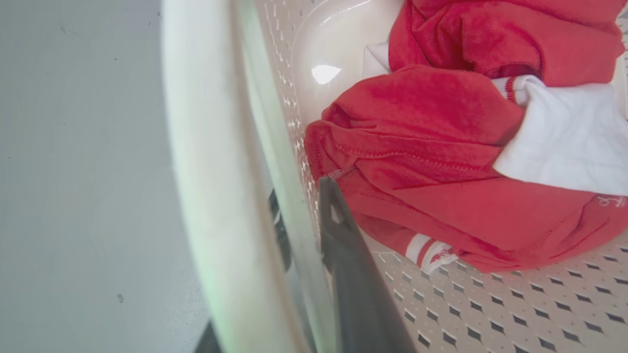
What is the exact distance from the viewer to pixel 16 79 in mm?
412

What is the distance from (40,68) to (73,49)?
6.3 centimetres

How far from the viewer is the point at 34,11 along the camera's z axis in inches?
16.10

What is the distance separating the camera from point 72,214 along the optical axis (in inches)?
16.75

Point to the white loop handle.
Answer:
[203, 158]

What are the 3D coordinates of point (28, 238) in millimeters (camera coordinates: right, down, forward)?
(-445, 97, 437)

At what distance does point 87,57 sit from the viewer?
397 mm

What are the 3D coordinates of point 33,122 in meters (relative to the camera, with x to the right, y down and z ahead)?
(-0.421, -0.080, 0.417)

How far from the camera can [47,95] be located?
16.23 inches

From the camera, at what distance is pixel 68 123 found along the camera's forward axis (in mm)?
405

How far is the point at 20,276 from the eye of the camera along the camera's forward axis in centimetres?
43.4

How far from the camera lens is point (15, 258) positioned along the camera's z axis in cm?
43.5

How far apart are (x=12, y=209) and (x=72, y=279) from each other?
5.71 inches
